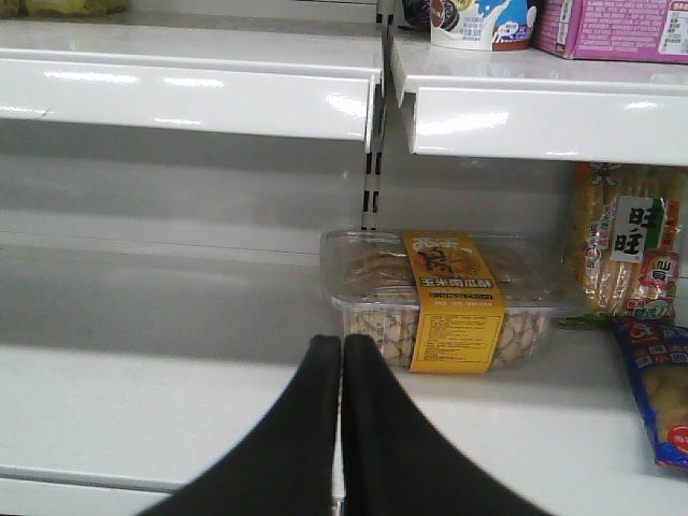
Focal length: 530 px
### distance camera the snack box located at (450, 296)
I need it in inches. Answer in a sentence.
That's 18.1 inches.

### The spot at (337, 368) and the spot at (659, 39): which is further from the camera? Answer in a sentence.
It's the spot at (659, 39).

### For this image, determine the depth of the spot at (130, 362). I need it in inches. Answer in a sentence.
The spot at (130, 362) sits about 20.0 inches away.

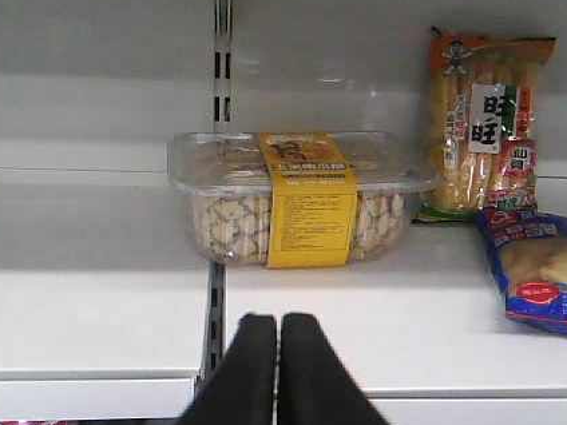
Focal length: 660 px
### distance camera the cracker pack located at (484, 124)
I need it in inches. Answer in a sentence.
That's 26.8 inches.

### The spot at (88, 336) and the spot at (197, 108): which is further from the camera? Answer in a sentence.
It's the spot at (197, 108).

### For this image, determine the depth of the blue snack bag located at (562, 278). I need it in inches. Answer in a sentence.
The blue snack bag located at (562, 278) sits about 20.7 inches away.

